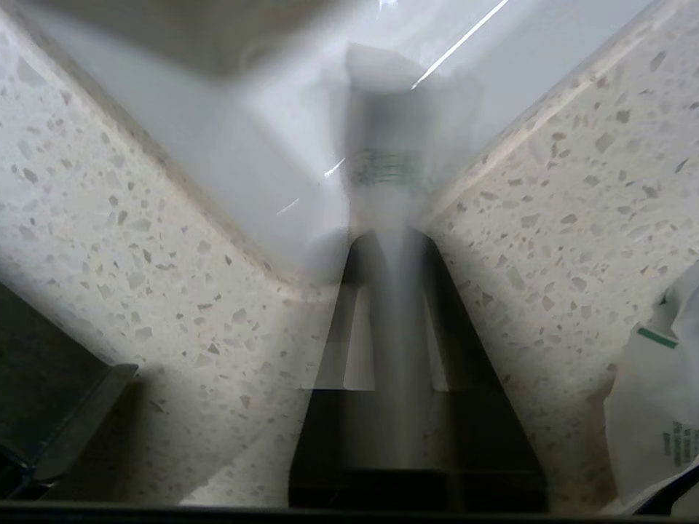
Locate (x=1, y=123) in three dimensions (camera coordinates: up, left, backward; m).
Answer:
(0.037, 0.092, -0.125)

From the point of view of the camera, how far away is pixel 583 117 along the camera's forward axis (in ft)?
0.406

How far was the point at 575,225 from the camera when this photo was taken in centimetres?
13.2

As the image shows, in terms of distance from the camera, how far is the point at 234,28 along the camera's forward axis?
223mm

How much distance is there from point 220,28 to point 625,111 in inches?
7.10

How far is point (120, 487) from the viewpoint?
15.7 centimetres

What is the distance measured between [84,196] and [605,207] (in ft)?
0.474

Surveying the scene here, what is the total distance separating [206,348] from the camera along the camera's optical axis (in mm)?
143

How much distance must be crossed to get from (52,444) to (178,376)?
0.145 ft

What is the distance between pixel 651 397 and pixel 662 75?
0.082 meters

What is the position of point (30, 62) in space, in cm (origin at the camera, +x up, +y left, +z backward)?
(5.2, 8.2, -12.2)

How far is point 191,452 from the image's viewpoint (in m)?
0.153

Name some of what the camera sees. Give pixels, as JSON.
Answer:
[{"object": "long thin packet", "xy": [389, 164]}]

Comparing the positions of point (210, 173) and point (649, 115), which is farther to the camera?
point (210, 173)

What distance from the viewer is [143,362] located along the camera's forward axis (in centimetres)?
14.4

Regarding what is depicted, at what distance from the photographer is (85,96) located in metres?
0.124

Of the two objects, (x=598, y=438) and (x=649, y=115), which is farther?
(x=598, y=438)
